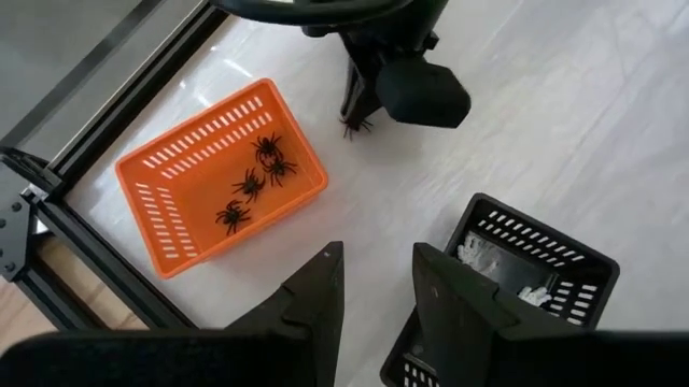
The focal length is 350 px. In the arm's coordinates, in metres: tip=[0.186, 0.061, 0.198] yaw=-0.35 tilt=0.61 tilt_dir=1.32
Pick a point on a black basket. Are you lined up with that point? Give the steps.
Black basket: pixel (546, 259)
Where the gripper would land if it went straight down: (376, 276)
Offset right in the picture: about 0.139 m
Offset up in the picture: about 0.012 m
Picture right, in the arm's axes = (cos(yaw), sin(yaw)) = (cos(-0.35), sin(-0.35)) = (0.939, -0.343)
Picture up, in the arm's axes = (-sin(yaw), cos(yaw)) = (0.343, 0.939)
Move = offset right * picture right + offset up * picture up = 0.139 * (0.939, -0.343) + 0.012 * (0.343, 0.939) = (0.135, -0.036) m
New position = tip + move = (0.186, 0.061) + (0.135, -0.036) = (0.321, 0.025) m
Distance to move = sqrt(0.135^2 + (-0.036)^2) = 0.140 m
Lined up (within 0.02 m)? 0.140 >= 0.02, so no
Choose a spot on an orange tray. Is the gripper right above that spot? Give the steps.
Orange tray: pixel (178, 175)
Where the gripper would land if it went straight down: (376, 276)
Offset right in the picture: about -0.189 m
Offset up in the picture: about 0.095 m
Picture right, in the arm's axes = (cos(yaw), sin(yaw)) = (cos(-0.35), sin(-0.35)) = (0.939, -0.343)
Picture up, in the arm's axes = (-sin(yaw), cos(yaw)) = (0.343, 0.939)
Move = offset right * picture right + offset up * picture up = -0.189 * (0.939, -0.343) + 0.095 * (0.343, 0.939) = (-0.145, 0.154) m
New position = tip + move = (0.186, 0.061) + (-0.145, 0.154) = (0.041, 0.215) m
Distance to move = sqrt((-0.145)^2 + 0.154^2) = 0.212 m
Lined up (within 0.02 m)? 0.212 >= 0.02, so no
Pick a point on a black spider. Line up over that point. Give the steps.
Black spider: pixel (233, 214)
Where the gripper would land if it went straight down: (376, 276)
Offset right in the picture: about -0.134 m
Offset up in the picture: about 0.058 m
Picture right, in the arm's axes = (cos(yaw), sin(yaw)) = (cos(-0.35), sin(-0.35)) = (0.939, -0.343)
Picture up, in the arm's axes = (-sin(yaw), cos(yaw)) = (0.343, 0.939)
Move = offset right * picture right + offset up * picture up = -0.134 * (0.939, -0.343) + 0.058 * (0.343, 0.939) = (-0.106, 0.100) m
New position = tip + move = (0.186, 0.061) + (-0.106, 0.100) = (0.080, 0.161) m
Distance to move = sqrt((-0.106)^2 + 0.100^2) = 0.146 m
Lined up before the move (within 0.02 m)? 0.146 >= 0.02, so no
